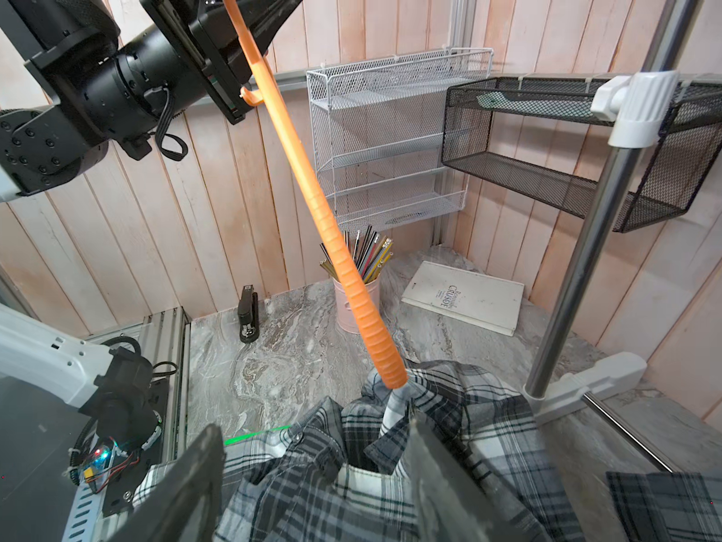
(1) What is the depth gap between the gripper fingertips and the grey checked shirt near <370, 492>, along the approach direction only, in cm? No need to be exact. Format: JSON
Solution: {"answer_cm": 7}
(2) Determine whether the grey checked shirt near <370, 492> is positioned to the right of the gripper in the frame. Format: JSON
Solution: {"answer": true}
